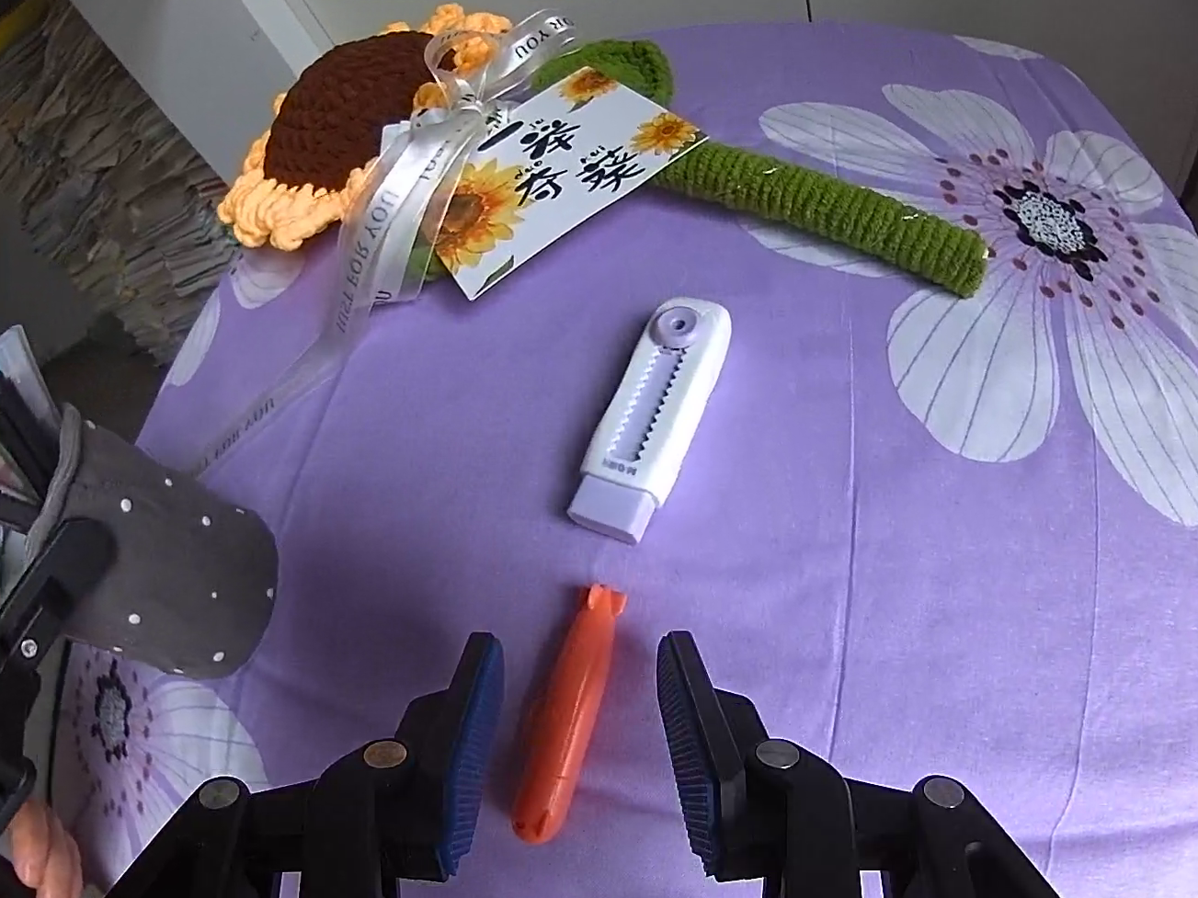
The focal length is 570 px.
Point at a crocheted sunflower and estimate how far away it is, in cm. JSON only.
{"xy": [338, 121], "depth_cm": 22.8}
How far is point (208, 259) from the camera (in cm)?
90.4
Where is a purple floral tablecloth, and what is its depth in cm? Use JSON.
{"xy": [908, 517], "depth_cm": 13.5}
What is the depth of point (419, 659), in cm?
16.2
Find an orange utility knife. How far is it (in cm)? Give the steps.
Pixel: (568, 719)
Opposite edges: (535, 704), (596, 723)
Apparent size = √((596 − 535)² + (723 − 704)²) = 64 px
Actual size ≈ 1.6 cm
Depth = focal length × actual size ÷ apparent size = 570 × 1.6 ÷ 64 = 14.2 cm
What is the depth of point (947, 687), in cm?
11.4
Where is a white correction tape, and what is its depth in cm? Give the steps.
Pixel: (660, 415)
Opposite edges: (611, 399), (694, 433)
Apparent size = √((694 − 611)² + (433 − 399)²) = 90 px
Actual size ≈ 2.6 cm
Depth = focal length × actual size ÷ apparent size = 570 × 2.6 ÷ 90 = 16.5 cm
